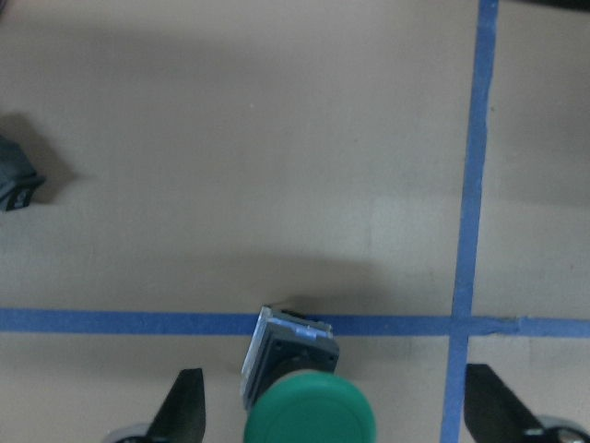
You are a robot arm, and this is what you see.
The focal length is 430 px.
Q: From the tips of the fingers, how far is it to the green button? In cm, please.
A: roughly 2.3 centimeters
